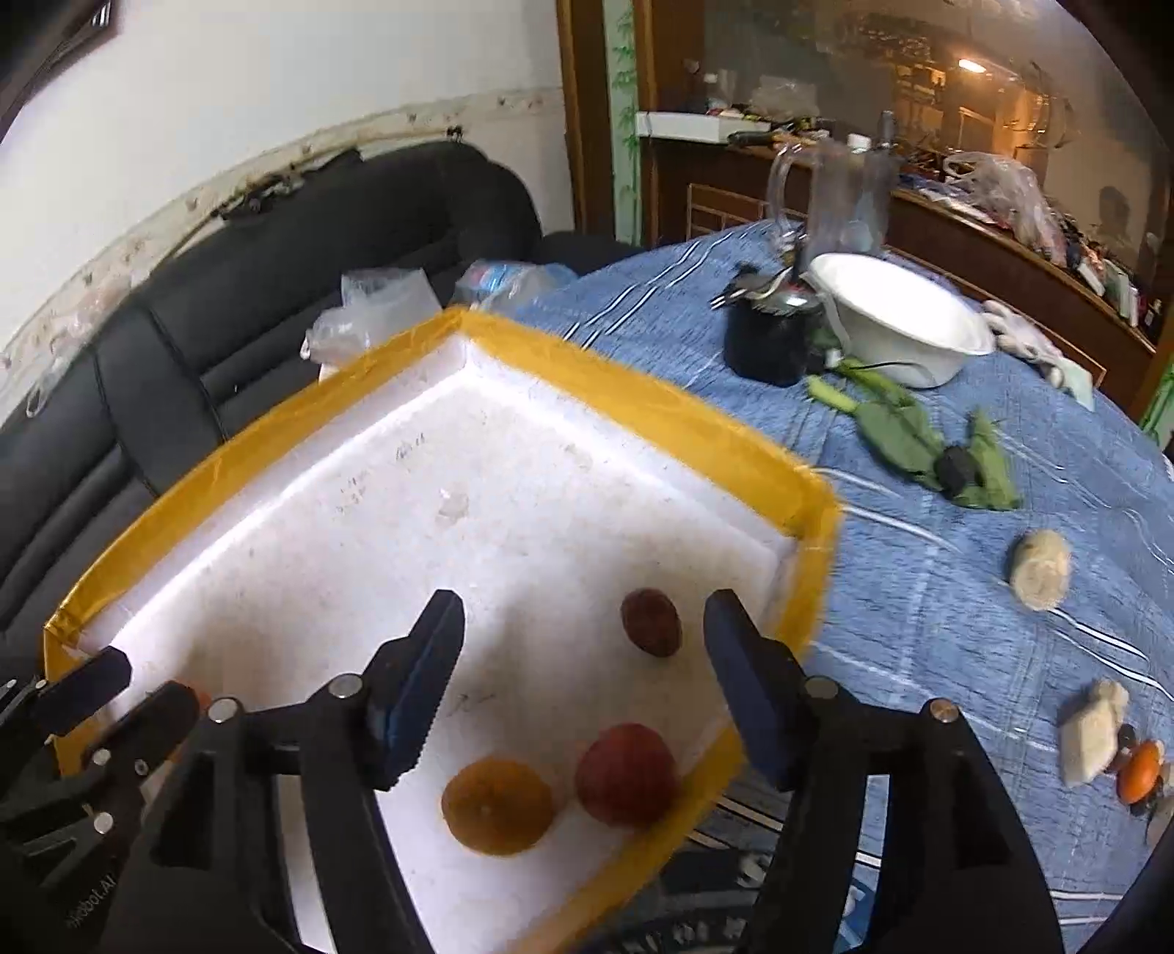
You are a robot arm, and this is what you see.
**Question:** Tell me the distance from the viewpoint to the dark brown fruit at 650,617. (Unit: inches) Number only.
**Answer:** 6.0

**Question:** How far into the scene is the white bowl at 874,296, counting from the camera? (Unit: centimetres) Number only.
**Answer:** 28.4

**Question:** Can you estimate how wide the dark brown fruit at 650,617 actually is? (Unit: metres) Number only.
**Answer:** 0.020

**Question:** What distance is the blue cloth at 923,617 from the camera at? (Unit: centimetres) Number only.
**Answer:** 14.8

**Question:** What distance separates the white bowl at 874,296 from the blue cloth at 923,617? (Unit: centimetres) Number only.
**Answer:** 26.4

